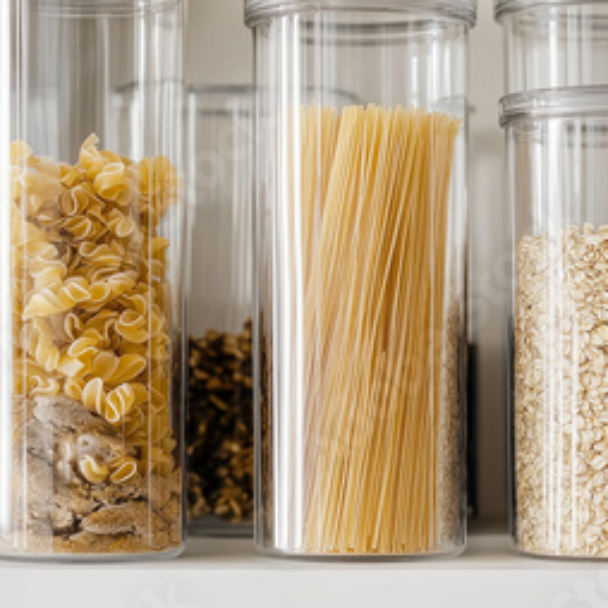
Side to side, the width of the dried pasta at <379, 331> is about 8 centimeters.
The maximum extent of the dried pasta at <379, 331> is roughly 24 centimeters.
